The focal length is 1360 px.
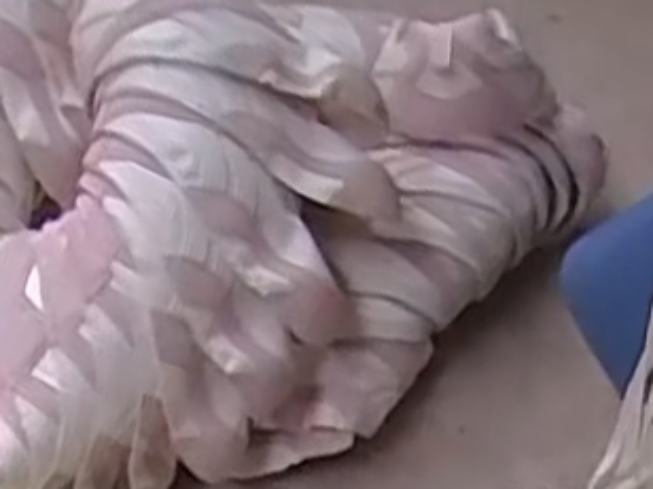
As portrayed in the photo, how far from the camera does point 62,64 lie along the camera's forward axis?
3.131ft

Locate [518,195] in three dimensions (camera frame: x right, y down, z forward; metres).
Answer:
(0.144, -0.037, 1.015)

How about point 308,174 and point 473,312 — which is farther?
point 473,312

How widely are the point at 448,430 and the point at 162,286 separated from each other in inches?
10.23

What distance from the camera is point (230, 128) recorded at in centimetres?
84.5

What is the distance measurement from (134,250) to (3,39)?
23.6 cm

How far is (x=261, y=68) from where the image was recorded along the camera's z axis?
859 mm

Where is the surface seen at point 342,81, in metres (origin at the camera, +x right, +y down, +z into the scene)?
(0.010, -0.104, 0.863)

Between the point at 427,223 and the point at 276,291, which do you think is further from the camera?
the point at 427,223

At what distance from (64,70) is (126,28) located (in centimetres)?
10.3

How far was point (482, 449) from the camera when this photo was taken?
3.166 ft

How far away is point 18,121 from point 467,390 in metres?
0.374

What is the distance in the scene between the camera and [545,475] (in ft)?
3.122

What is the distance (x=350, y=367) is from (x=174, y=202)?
0.580 ft

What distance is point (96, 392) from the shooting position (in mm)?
818

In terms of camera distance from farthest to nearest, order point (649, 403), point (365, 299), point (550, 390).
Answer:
1. point (550, 390)
2. point (365, 299)
3. point (649, 403)

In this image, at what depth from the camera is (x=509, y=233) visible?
100.9cm

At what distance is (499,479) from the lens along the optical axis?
94.8cm

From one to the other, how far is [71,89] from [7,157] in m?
0.065

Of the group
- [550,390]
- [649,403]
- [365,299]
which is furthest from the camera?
[550,390]

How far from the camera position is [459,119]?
1.002m

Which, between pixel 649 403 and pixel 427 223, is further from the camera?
pixel 427 223

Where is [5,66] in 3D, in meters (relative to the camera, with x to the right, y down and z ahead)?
(-0.226, -0.125, 0.959)
